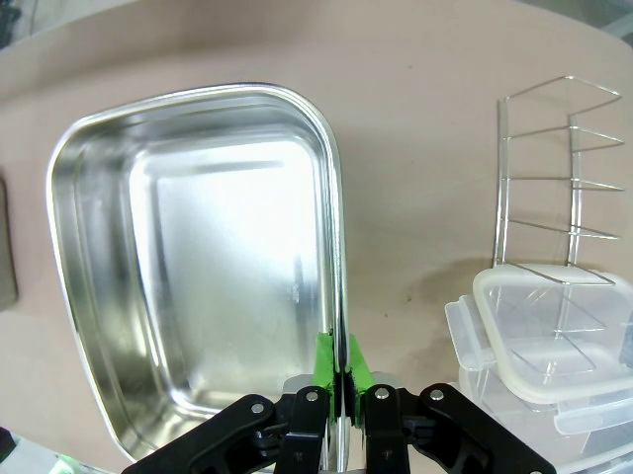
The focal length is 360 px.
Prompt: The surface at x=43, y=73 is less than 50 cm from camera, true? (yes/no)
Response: Yes.

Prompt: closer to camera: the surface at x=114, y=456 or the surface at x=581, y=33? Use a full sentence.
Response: For the surface at x=114, y=456 versus the surface at x=581, y=33, closer to the camera is the surface at x=581, y=33.

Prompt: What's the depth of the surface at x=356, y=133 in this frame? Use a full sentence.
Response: In camera coordinates, the surface at x=356, y=133 has a depth of 29.6 cm.

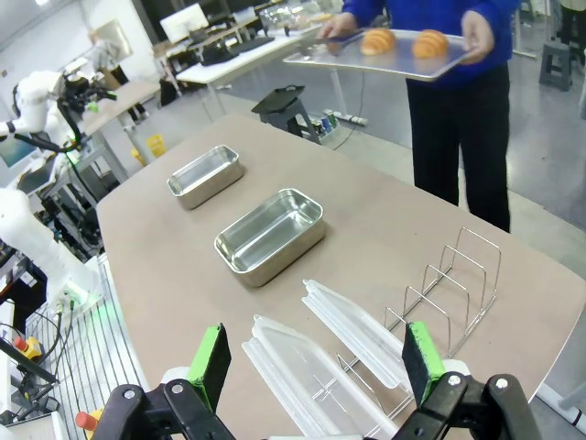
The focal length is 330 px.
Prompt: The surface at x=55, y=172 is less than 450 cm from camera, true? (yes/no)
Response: Yes.

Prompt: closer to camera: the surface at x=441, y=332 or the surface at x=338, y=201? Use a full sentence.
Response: For the surface at x=441, y=332 versus the surface at x=338, y=201, closer to the camera is the surface at x=441, y=332.

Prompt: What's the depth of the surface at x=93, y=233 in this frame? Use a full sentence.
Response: In camera coordinates, the surface at x=93, y=233 has a depth of 234.2 cm.

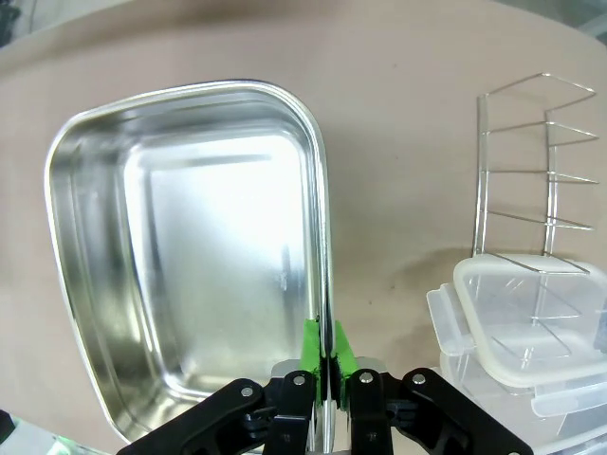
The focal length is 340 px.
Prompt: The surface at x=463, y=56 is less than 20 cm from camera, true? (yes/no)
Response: No.

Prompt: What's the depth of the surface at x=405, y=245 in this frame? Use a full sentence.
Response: In camera coordinates, the surface at x=405, y=245 has a depth of 31.1 cm.

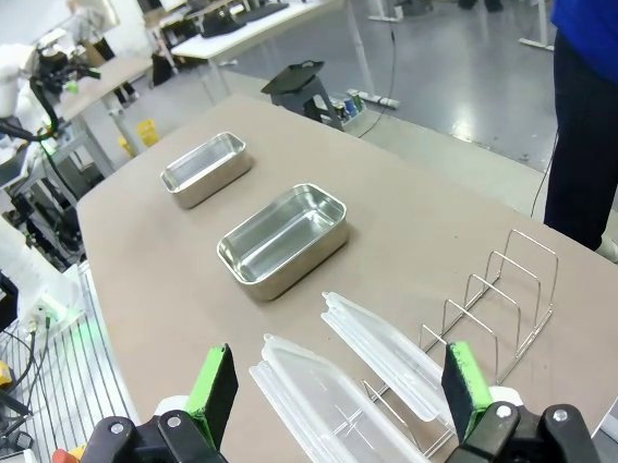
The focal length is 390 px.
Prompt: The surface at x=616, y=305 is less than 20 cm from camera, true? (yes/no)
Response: No.

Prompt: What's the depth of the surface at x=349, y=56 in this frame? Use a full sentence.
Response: In camera coordinates, the surface at x=349, y=56 has a depth of 345.1 cm.

